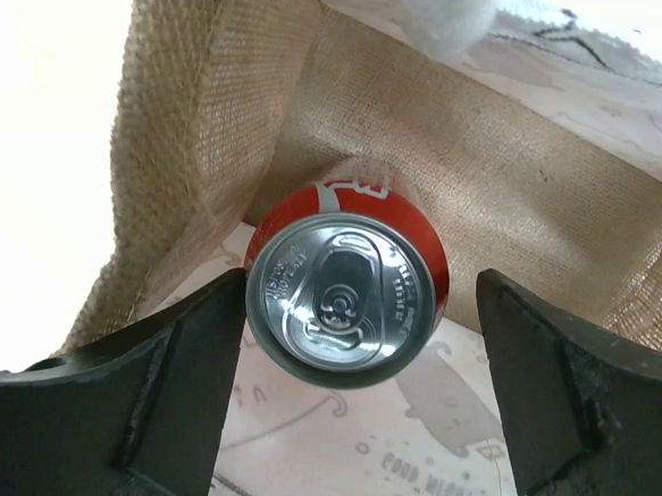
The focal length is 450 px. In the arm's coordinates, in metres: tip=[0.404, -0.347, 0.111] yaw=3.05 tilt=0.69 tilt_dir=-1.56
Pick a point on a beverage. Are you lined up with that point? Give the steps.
Beverage: pixel (346, 258)
Spot straight below the gripper: (363, 281)
Offset right in the picture ≈ -0.002 m
Offset up in the picture ≈ 0.014 m
Picture right, in the arm's axes = (cos(yaw), sin(yaw)) = (cos(3.05), sin(3.05)) = (-0.996, 0.091)
Picture up, in the arm's axes = (-sin(yaw), cos(yaw)) = (-0.091, -0.996)
Move = offset right * picture right + offset up * picture up = -0.002 * (-0.996, 0.091) + 0.014 * (-0.091, -0.996) = (0.001, -0.014) m
Target = tip + move = (0.404, -0.347) + (0.001, -0.014) = (0.405, -0.361) m
Length of the move = sqrt(0.001^2 + (-0.014)^2) = 0.014 m
Lined up (within 0.02 m)? 0.014 < 0.02, so yes
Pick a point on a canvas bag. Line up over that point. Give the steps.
Canvas bag: pixel (634, 243)
Spot straight below the gripper: (363, 281)
Offset right in the picture ≈ 0.129 m
Offset up in the picture ≈ -0.006 m, after correcting for the viewing angle (in raw pixels, the point is above the landing spot)
Picture right, in the arm's axes = (cos(yaw), sin(yaw)) = (cos(3.05), sin(3.05)) = (-0.996, 0.091)
Picture up, in the arm's axes = (-sin(yaw), cos(yaw)) = (-0.091, -0.996)
Move = offset right * picture right + offset up * picture up = 0.129 * (-0.996, 0.091) + (-0.006) * (-0.091, -0.996) = (-0.128, 0.018) m
Target = tip + move = (0.404, -0.347) + (-0.128, 0.018) = (0.276, -0.329) m
Length of the move = sqrt((-0.128)^2 + 0.018^2) = 0.129 m
Lined up to begin with (within 0.02 m)? 0.129 >= 0.02, so no
